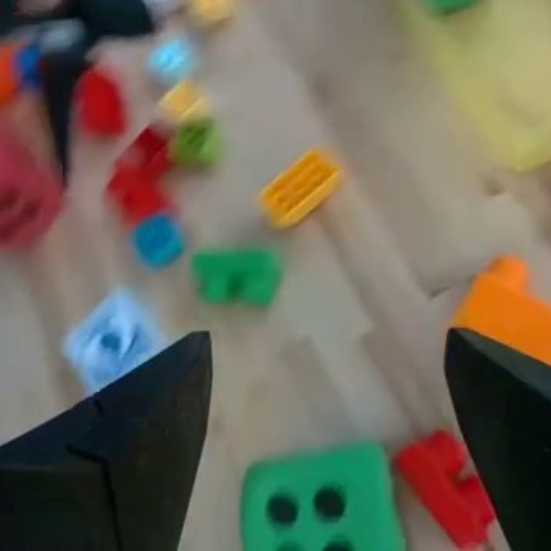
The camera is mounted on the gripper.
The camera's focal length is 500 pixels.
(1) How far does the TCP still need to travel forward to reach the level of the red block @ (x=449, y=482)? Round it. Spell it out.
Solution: thirteen centimetres
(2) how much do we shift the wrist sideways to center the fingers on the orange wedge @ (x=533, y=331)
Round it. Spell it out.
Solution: right: thirteen centimetres
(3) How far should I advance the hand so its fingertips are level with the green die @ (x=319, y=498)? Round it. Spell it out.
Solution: ten centimetres
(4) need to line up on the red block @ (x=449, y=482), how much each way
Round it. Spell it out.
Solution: right: eight centimetres, down: sixteen centimetres
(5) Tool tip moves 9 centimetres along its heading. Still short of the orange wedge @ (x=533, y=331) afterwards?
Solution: yes
